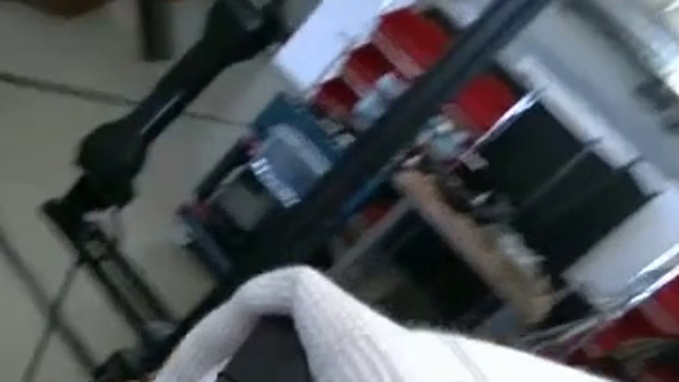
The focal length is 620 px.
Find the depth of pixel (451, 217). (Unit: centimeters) 269.9 cm
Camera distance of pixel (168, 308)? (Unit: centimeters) 84.6 cm
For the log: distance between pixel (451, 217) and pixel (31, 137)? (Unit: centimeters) 189.8 cm
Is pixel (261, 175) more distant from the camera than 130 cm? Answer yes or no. Yes
